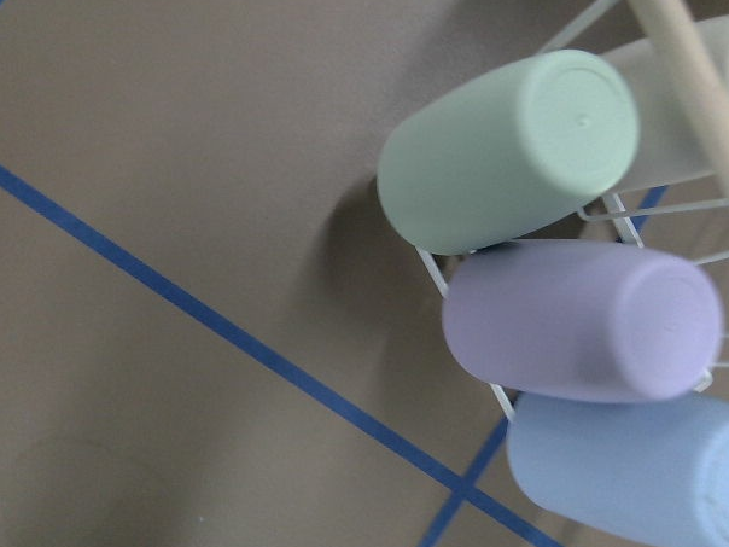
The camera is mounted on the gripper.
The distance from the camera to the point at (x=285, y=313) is 33.3cm.
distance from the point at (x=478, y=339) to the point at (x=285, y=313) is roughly 12.5cm
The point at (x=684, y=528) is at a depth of 20.4cm.
